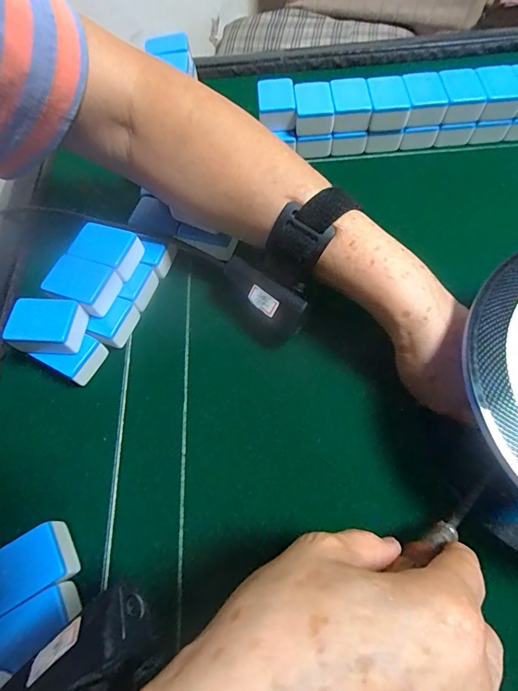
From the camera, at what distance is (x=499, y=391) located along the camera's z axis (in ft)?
0.67

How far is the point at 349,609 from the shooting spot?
0.416 ft

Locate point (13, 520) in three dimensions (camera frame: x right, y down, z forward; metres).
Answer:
(-0.170, 0.121, 0.266)

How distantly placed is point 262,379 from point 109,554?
15.5 centimetres

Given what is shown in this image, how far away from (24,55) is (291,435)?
0.28 m

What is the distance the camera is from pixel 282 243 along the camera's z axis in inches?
9.79

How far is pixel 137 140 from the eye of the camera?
25.9 centimetres

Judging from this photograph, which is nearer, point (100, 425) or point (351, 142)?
point (100, 425)

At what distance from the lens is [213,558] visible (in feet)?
0.81

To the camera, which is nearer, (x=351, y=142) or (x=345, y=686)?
(x=345, y=686)

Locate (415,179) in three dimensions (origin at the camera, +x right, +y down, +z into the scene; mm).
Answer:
(163, -174, 403)

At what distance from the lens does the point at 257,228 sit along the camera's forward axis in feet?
0.85

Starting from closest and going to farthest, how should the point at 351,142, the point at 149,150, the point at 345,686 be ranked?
the point at 345,686, the point at 149,150, the point at 351,142

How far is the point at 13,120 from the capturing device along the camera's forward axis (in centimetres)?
23.1

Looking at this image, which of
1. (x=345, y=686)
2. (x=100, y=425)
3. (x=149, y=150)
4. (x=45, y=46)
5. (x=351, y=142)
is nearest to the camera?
(x=345, y=686)

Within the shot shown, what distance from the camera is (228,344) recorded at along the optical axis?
1.021 feet

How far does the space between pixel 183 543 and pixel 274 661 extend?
14.7 cm

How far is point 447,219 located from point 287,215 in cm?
26.9

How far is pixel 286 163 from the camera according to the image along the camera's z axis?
0.25 meters

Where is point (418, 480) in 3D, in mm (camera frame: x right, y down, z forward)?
(106, 90, 257)

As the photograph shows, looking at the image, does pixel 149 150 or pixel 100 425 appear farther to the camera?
pixel 100 425

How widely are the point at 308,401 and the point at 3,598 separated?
0.22 meters

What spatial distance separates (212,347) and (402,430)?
6.15 inches
